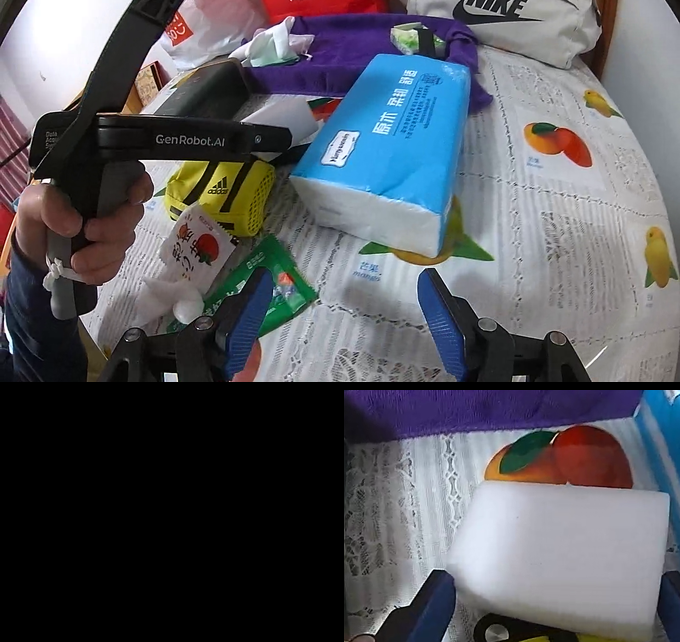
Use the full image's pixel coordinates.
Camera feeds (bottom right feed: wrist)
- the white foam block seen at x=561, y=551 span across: 5.2 cm
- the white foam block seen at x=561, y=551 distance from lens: 11.4 cm
